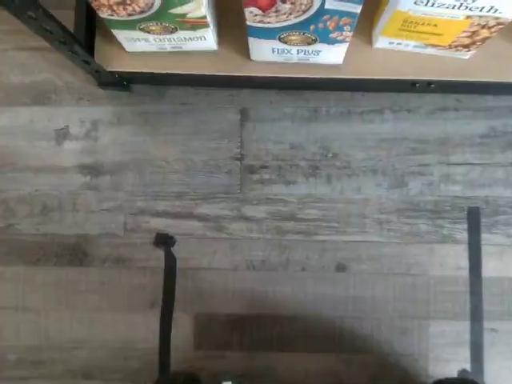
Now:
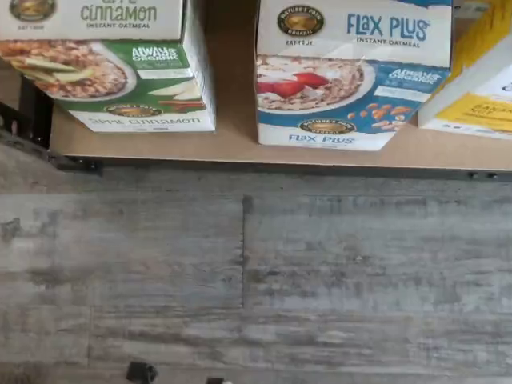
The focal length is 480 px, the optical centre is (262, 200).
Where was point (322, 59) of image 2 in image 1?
out of view
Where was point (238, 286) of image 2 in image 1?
[237, 176]
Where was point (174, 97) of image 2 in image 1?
[187, 15]
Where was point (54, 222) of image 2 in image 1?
[96, 129]
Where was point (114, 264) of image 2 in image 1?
[142, 160]
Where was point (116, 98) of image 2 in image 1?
[146, 16]
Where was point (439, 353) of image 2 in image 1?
[390, 225]
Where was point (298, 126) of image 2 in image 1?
[277, 38]
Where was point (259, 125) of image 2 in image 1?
[249, 39]
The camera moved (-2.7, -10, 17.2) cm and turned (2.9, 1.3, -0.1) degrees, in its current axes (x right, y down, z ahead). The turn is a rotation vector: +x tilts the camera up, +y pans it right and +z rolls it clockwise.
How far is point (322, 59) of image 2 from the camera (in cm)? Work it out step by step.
Match in image 1: out of view, so can't triangulate
Depth ≈ 30.5 cm
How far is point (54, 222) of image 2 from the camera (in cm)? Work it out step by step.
Match in image 1: (96, 129)
Lens distortion: small
Without the rotation = (96, 129) rotated by (-2.9, -1.3, 0.1) degrees = (85, 153)
Disparity in y = 153 − 222 = -69 px
Pixels from centre = 153 − 200 = -47 px
Depth = (focal length × move down − pixels from centre × move ahead) ÷ disparity = (480 × (-10) − (-47) × 17.2) ÷ (-69) = (-4800 − (-808.4)) ÷ (-69) = -3991.6 ÷ (-69) = 57.8 cm
